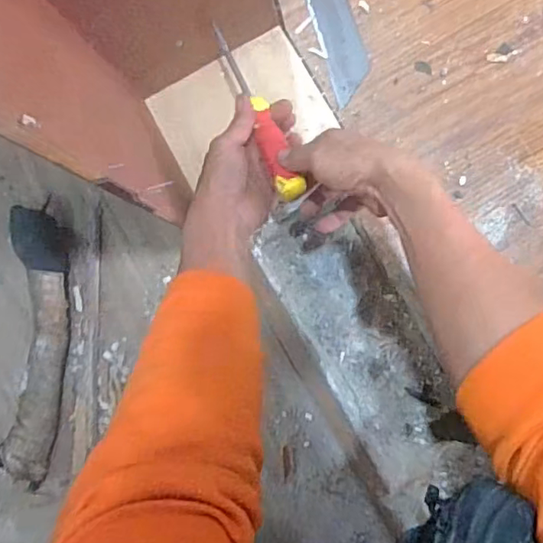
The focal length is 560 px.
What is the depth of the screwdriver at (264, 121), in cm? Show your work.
Edge pixels: (218, 27), (290, 202)
Real span parallel to the image plane ~ 18.9 cm
Span in pixels = sqrt((290 - 218)**2 + (202 - 27)**2) = 189 px
Depth = focal length * real span / span in pixels = 560 * 18.9 / 189 = 56.0 cm
